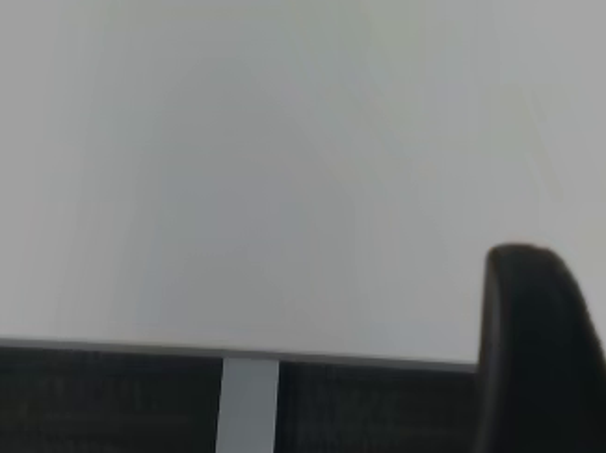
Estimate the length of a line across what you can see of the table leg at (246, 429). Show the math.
Actual size ≈ 6.3 cm
Edges: (218, 428), (273, 431)
Size in pixels = √((273 - 218)² + (431 - 428)²) = 55 px
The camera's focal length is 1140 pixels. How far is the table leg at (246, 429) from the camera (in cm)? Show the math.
Depth = focal length × actual size / size in pixels = 1140 × 6.3 / 55 = 130.6 cm
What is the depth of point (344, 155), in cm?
50.5
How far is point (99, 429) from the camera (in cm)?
131.7
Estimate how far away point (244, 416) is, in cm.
129.6
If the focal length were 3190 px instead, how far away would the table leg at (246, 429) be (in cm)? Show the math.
Depth = focal length × actual size / size in pixels = 3190 × 6.3 / 55 = 365.4 cm
